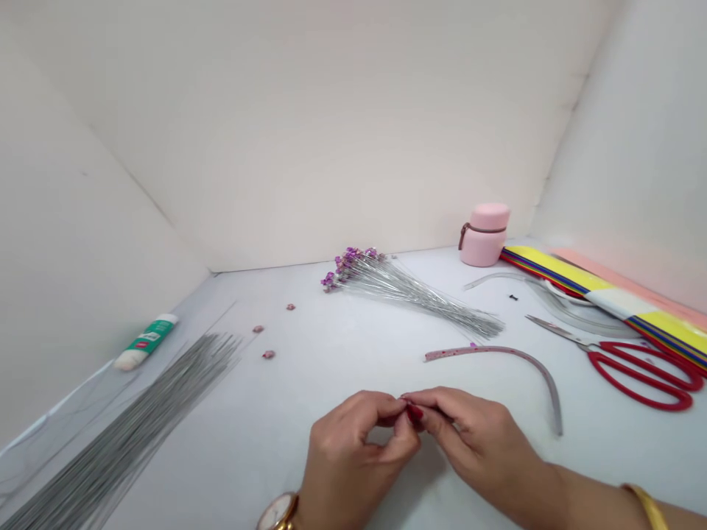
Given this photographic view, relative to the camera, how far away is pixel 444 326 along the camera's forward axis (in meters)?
0.334

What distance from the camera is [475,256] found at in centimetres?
46.8

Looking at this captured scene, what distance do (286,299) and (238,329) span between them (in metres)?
0.102

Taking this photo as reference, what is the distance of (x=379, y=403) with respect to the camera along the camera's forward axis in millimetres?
181

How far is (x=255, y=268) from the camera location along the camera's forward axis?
23.15 inches

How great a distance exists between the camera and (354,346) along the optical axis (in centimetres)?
32.7

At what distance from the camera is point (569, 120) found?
411 mm

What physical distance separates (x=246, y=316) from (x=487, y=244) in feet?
1.626

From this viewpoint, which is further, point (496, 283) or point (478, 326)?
point (496, 283)

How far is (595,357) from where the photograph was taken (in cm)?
25.9

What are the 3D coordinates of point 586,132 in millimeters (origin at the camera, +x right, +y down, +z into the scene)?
(445, -336, 400)

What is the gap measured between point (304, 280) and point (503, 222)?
432 millimetres

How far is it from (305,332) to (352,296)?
11.5 centimetres

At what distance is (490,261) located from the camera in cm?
47.2

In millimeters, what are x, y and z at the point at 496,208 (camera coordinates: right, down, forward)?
(264, -139, 402)

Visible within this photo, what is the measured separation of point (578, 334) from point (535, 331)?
0.052 m

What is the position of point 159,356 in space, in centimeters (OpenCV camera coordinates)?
(-28.5, 18.1, 36.5)

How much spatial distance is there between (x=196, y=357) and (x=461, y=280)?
1.538ft

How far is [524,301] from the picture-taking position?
0.362 metres

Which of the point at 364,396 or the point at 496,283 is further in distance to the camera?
the point at 496,283
